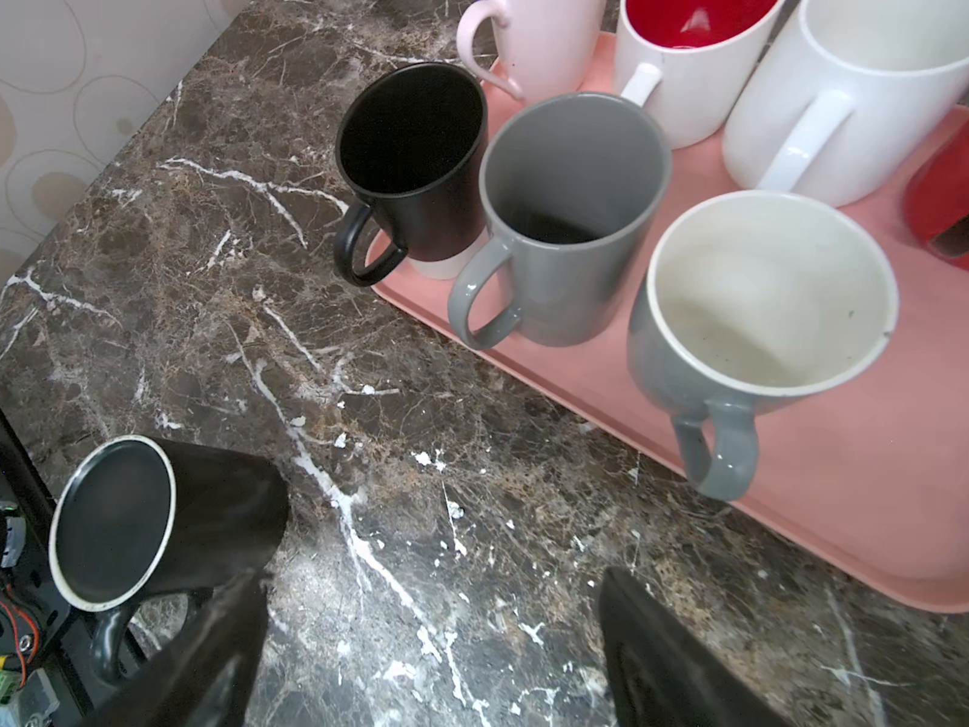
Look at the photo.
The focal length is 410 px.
Question: After a horizontal flip of the picture, which one should I tell a viewer is the leftmost, the black mug seen at column 413, row 129 or the handle seen at column 829, row 109?
Answer: the handle

Question: Panning a tight window horizontally from the black mug seen at column 413, row 129 toward the handle seen at column 829, row 109: is that a pan to the right or left?
Answer: right

Question: If this picture were projected onto a translucent screen, which side would the pink tray seen at column 886, row 465 be on for someone watching from behind it: left or right?
Answer: left

